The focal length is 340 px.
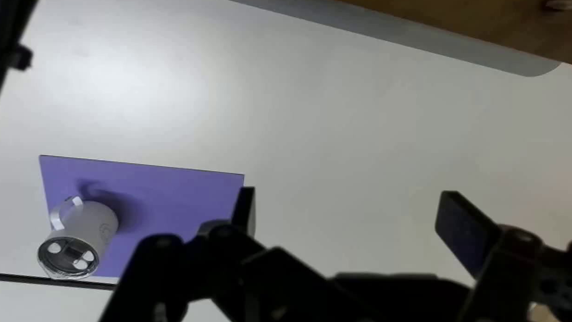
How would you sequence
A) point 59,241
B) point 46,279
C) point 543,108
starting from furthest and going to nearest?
point 46,279, point 543,108, point 59,241

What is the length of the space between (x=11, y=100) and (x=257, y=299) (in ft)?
1.863

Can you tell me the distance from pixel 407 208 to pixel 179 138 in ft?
1.454

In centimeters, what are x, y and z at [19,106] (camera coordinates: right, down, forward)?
(-38.9, -8.0, 49.6)

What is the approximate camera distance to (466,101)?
1.856 feet

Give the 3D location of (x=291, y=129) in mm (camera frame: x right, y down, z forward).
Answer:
(9, -51, 559)

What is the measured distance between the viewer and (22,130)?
0.513 meters

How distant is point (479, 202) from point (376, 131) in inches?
11.29

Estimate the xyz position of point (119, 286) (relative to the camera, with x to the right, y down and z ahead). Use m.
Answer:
(-0.044, 0.033, 0.089)

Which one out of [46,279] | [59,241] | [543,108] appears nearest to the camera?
[59,241]

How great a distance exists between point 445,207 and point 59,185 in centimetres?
60.5

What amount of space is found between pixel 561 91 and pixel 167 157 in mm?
671

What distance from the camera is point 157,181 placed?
0.578m

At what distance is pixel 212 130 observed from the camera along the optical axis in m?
0.545

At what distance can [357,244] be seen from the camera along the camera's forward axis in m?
0.694

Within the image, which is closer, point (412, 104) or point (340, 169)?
point (412, 104)

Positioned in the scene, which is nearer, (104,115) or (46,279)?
(104,115)

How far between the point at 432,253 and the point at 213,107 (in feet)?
1.807

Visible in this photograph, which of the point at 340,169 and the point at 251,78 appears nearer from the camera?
the point at 251,78

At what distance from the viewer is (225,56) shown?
0.493 metres

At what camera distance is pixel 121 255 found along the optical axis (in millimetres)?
644

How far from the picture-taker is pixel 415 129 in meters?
0.580

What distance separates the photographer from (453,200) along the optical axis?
14.7 cm
